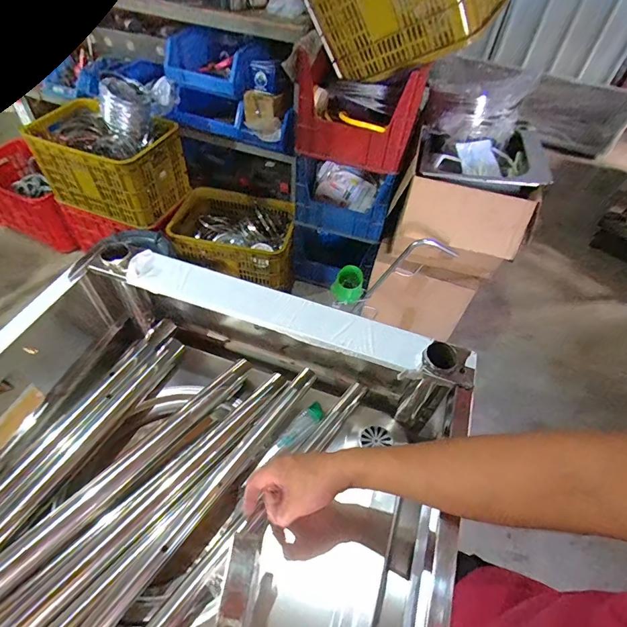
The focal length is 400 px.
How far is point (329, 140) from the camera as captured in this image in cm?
139.1

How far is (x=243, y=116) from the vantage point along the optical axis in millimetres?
1538

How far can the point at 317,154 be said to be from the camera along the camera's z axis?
1.474 m

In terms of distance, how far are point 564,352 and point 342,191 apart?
4.011 ft

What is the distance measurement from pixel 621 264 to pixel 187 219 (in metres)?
2.218

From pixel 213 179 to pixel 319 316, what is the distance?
62.67 inches

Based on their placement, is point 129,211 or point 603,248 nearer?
point 129,211

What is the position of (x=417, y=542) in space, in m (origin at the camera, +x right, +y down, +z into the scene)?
(0.150, 0.330, 0.570)

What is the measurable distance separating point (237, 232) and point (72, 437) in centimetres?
129.7

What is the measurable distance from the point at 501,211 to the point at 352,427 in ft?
3.051

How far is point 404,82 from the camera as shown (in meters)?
1.224

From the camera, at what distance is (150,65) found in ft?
5.495

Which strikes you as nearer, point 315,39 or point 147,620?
point 147,620

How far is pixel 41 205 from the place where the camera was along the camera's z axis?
5.792ft

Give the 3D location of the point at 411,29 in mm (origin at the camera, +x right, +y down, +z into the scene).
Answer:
(280, -811, 1131)

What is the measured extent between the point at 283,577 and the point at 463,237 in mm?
1140

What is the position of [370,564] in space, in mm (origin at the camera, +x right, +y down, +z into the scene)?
(81, 358, 565)

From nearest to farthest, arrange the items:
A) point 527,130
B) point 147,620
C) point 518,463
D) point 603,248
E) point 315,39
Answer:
point 518,463 < point 147,620 < point 315,39 < point 527,130 < point 603,248

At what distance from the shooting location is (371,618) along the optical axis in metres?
0.550

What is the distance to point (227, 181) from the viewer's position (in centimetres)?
190.8

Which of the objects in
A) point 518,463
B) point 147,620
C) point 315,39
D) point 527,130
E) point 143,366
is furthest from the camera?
point 527,130

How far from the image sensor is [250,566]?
1.439ft

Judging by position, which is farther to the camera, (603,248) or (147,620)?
(603,248)
